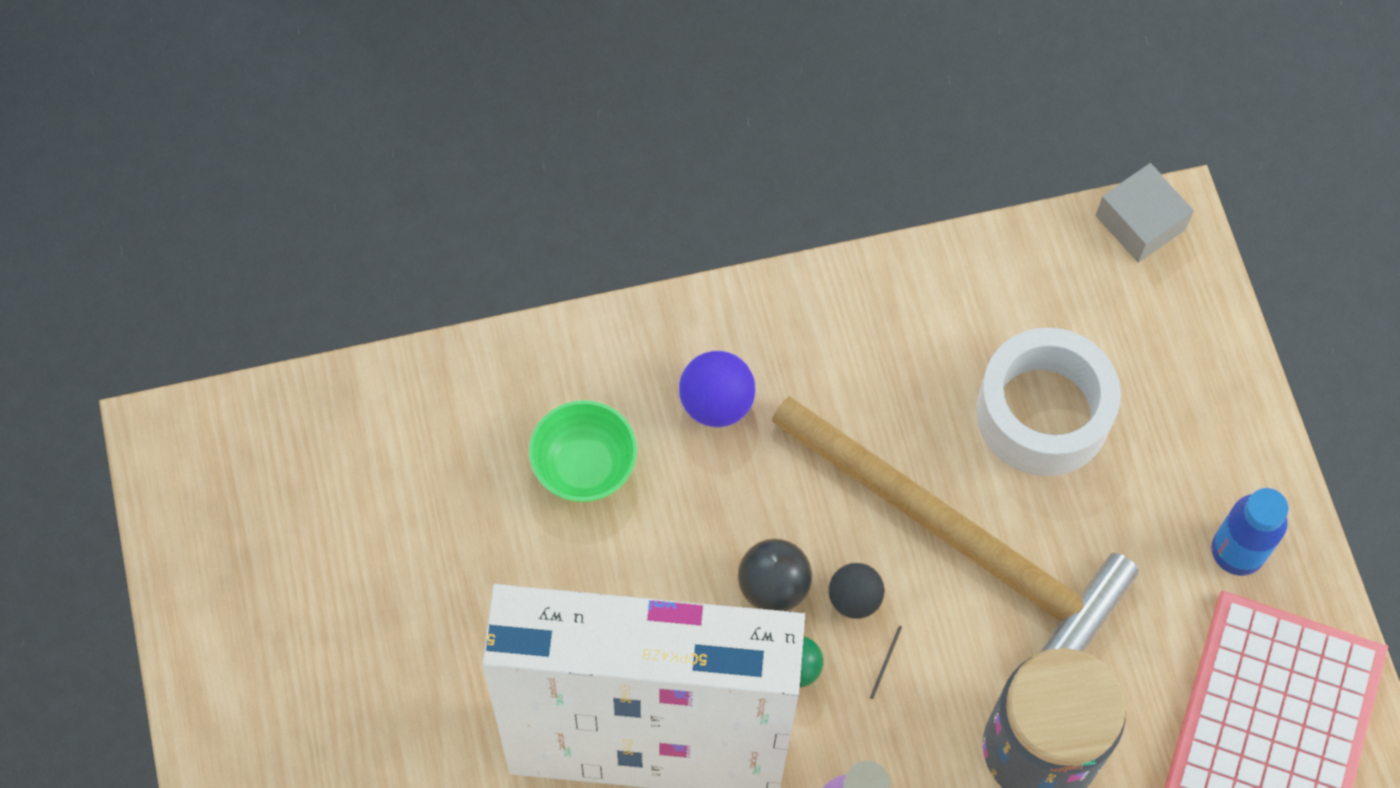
camera to the hammer at pixel x=968, y=534 distance pls
Measure in m.
Answer:
About 1.77 meters.
Report the depth difference of the spot at pixel x=25, y=471 with respect to the block at pixel x=1144, y=212. Measure in m.
Answer:
About 0.87 meters.
Which of these is closer to the viewer: the ball at pixel x=717, y=388 or the spot at pixel x=459, y=148?
Answer:
The ball at pixel x=717, y=388.
How far away from the viewer does the spot at pixel x=1256, y=786 sit, in m?
Answer:
About 1.71 meters.
Camera-to-spot at pixel x=1046, y=780 range, in m?
Answer:
About 1.65 meters.
Report the depth value at the spot at pixel x=23, y=81. Measure in m.
Answer:
About 2.95 meters.
How far is the spot at pixel x=112, y=582 from me, looking through this camera, in m?
Answer:
About 2.69 meters.
